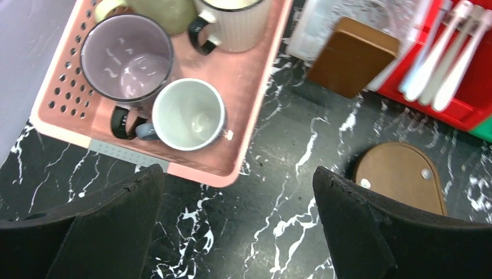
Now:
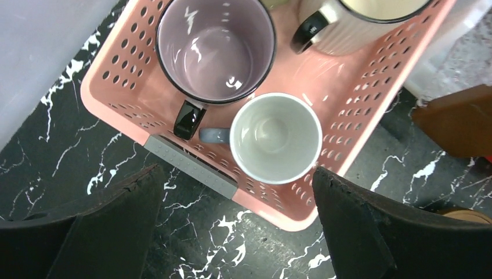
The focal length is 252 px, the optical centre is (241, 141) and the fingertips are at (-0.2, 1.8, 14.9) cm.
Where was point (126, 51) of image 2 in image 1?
[66, 84]
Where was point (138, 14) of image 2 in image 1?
[69, 54]
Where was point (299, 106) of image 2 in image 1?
[201, 85]
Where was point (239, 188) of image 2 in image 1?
[173, 162]
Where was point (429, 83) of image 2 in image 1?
[311, 48]
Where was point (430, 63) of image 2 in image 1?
[307, 34]
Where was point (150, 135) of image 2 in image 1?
[92, 138]
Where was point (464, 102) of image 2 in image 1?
[324, 48]
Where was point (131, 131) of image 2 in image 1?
[77, 139]
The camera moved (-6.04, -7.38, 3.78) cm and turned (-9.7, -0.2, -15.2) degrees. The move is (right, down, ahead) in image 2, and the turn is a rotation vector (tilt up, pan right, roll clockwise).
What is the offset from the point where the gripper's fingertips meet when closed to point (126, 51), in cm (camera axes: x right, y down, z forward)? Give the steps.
In image 1: (66, 84)
Lens distortion: small
Without the rotation = (66, 84) rotated by (9.7, 0.2, 15.2) degrees = (83, -11)
Parallax in y = -11 − 51 = -62 px
Pixels from centre = -11 − 141 = -152 px
Depth = (focal length × move down − pixels from centre × move ahead) / parallax = (252 × (-7.38) − (-152) × 3.78) / (-62) = (-1859.76 − (-574.56)) / (-62) = -1285.2 / (-62) = 20.7 cm
Right of the camera ≈ -9.5 cm
Down from the camera ≈ -7.5 cm
Offset = (right, down, depth) − fingertips = (-9.5, -7.5, 20.7) − (-0.2, 1.8, 14.9) = (-9.3, -9.3, 5.8) cm
Between the fingers? no
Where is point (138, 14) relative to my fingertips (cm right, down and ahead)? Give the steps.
In image 1: (69, 54)
Lens distortion: small
Without the rotation = (69, 54) rotated by (9.7, 0.2, 15.2) degrees = (91, -44)
Parallax in y = -44 − 14 = -58 px
Pixels from centre = -44 − 141 = -185 px
Depth = (focal length × move down − pixels from centre × move ahead) / parallax = (252 × (-7.38) − (-185) × 3.78) / (-58) = (-1859.76 − (-699.3)) / (-58) = -1160.46 / (-58) = 20.0 cm
Right of the camera ≈ -8.2 cm
Down from the camera ≈ -10.3 cm
Offset = (right, down, depth) − fingertips = (-8.2, -10.3, 20.0) − (-0.2, 1.8, 14.9) = (-8.0, -12.1, 5.1) cm
Between the fingers? no
